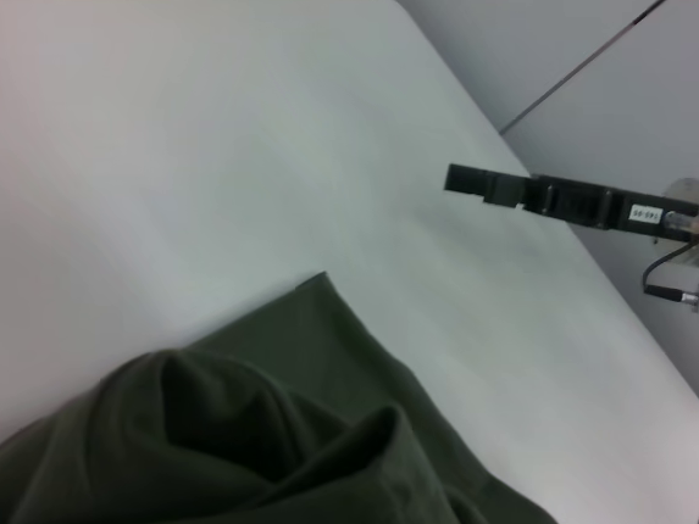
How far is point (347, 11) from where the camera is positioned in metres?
0.744

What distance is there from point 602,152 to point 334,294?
471mm

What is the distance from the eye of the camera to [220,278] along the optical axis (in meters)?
0.437

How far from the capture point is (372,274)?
53.5cm

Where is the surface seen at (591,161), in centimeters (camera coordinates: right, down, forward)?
(26.8, -11.2, 83.9)

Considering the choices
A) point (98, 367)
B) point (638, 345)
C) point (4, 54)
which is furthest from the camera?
point (638, 345)

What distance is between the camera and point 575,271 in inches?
29.87

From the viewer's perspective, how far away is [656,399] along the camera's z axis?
0.720 m

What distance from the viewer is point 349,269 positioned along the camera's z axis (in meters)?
0.522

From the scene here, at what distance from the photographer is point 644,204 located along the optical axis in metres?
0.510

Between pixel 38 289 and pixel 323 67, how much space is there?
0.372 m

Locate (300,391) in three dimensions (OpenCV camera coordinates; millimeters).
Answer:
(-28, 75, 428)

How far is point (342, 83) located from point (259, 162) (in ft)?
0.571

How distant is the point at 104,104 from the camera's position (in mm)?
454

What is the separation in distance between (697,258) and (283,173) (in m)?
0.290

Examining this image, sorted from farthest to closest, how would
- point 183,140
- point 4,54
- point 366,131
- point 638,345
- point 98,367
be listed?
point 638,345 > point 366,131 > point 183,140 > point 4,54 > point 98,367

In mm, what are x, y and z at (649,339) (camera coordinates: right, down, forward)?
(309, 80, 783)

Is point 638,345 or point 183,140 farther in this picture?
point 638,345

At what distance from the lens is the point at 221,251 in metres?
0.450

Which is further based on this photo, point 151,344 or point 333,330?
point 333,330

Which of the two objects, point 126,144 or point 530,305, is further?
point 530,305

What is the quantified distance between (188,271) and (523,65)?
21.79 inches

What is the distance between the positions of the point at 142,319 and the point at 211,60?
24.6 cm
